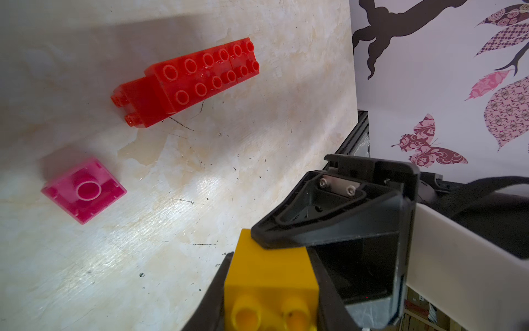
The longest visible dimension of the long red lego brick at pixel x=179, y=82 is 12.2 centimetres.
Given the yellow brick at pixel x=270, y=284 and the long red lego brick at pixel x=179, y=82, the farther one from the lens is the long red lego brick.
